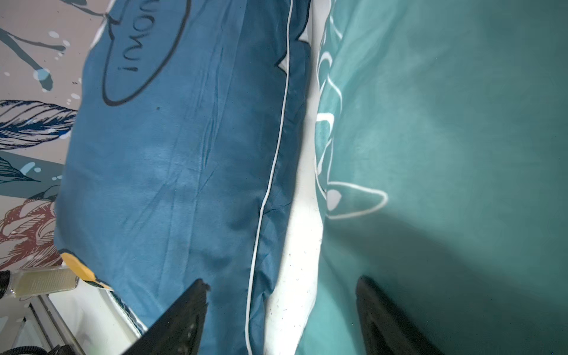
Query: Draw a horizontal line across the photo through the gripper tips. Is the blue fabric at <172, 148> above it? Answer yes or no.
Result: Yes.
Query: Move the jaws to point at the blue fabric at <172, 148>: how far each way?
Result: 10.0 centimetres left / 2.9 centimetres up.
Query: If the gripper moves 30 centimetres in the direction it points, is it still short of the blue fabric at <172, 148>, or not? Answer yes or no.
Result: No.
